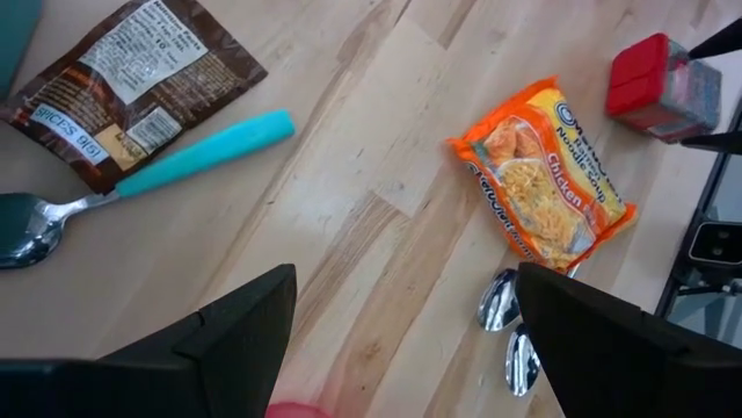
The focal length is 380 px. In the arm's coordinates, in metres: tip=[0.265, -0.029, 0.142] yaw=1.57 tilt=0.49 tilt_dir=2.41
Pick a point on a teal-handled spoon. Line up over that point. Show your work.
Teal-handled spoon: pixel (35, 218)
Where the gripper would land: (312, 243)
Offset right in the image ≈ -0.150 m
Offset up in the image ≈ 0.017 m
Image right, in the arm's axes = (cos(yaw), sin(yaw)) = (cos(1.57), sin(1.57)) = (0.001, 1.000)
Image up, in the arm's axes = (-sin(yaw), cos(yaw)) = (-1.000, 0.001)
Move = offset right × image right + offset up × image up = -0.150 × (0.001, 1.000) + 0.017 × (-1.000, 0.001) = (-0.017, -0.150) m
New position = tip + move = (0.265, -0.029) + (-0.017, -0.150) = (0.248, -0.179) m
Distance to move = √((-0.017)² + (-0.150)²) = 0.151 m
Lined up before moving (within 0.02 m)? 0.151 ≥ 0.02, so no
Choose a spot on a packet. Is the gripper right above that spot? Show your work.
Packet: pixel (158, 67)
Where the gripper would land: (312, 243)
Offset right in the image ≈ -0.093 m
Offset up in the image ≈ 0.105 m
Image right, in the arm's axes = (cos(yaw), sin(yaw)) = (cos(1.57), sin(1.57)) = (0.001, 1.000)
Image up, in the arm's axes = (-sin(yaw), cos(yaw)) = (-1.000, 0.001)
Move = offset right × image right + offset up × image up = -0.093 × (0.001, 1.000) + 0.105 × (-1.000, 0.001) = (-0.105, -0.093) m
New position = tip + move = (0.265, -0.029) + (-0.105, -0.093) = (0.160, -0.122) m
Distance to move = √((-0.105)² + (-0.093)²) = 0.140 m
Lined up (within 0.02 m)? 0.140 ≥ 0.02, so no
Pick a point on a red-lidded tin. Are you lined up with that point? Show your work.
Red-lidded tin: pixel (663, 99)
Where the gripper would land: (312, 243)
Offset right in the image ≈ 0.284 m
Offset up in the image ≈ 0.114 m
Image right, in the arm's axes = (cos(yaw), sin(yaw)) = (cos(1.57), sin(1.57)) = (0.001, 1.000)
Image up, in the arm's axes = (-sin(yaw), cos(yaw)) = (-1.000, 0.001)
Move = offset right × image right + offset up × image up = 0.284 × (0.001, 1.000) + 0.114 × (-1.000, 0.001) = (-0.114, 0.284) m
New position = tip + move = (0.265, -0.029) + (-0.114, 0.284) = (0.151, 0.255) m
Distance to move = √((-0.114)² + 0.284²) = 0.306 m
Lined up (within 0.02 m)? 0.306 ≥ 0.02, so no
